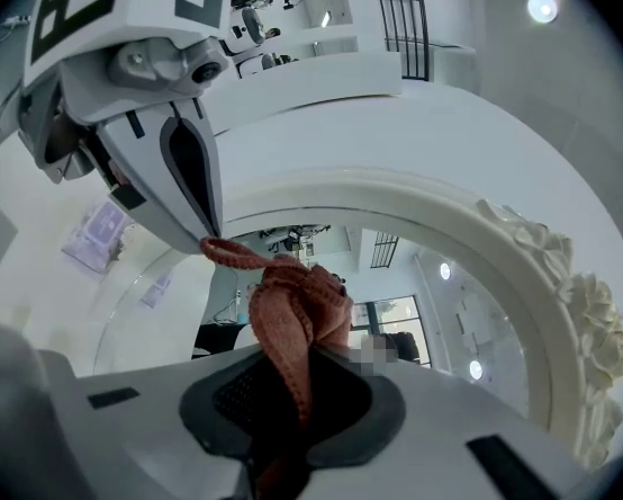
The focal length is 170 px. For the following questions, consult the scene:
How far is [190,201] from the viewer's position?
8.7 cm

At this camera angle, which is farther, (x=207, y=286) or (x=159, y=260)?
(x=207, y=286)

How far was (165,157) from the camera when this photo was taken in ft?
0.212

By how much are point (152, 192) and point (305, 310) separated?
0.106 meters

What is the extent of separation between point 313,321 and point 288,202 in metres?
0.152

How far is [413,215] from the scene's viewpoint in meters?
0.158

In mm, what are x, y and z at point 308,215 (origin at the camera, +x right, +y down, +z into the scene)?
(-3, -44, 216)

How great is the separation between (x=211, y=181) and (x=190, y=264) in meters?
0.592

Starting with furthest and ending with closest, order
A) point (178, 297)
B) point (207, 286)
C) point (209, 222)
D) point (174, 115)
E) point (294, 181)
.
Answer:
1. point (207, 286)
2. point (178, 297)
3. point (294, 181)
4. point (209, 222)
5. point (174, 115)

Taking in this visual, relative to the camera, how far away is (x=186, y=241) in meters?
0.090

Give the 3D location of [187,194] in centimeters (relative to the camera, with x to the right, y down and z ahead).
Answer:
(-7.3, -3.4, 8.3)

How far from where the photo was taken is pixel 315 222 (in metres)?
0.223

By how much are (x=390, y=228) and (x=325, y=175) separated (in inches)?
3.81

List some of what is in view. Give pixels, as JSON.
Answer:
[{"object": "red cloth", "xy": [296, 306]}]

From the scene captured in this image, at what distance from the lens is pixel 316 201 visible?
0.199 m

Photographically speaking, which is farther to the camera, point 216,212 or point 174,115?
point 216,212

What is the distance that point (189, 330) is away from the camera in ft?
1.624

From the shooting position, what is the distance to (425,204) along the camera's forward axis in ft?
0.476
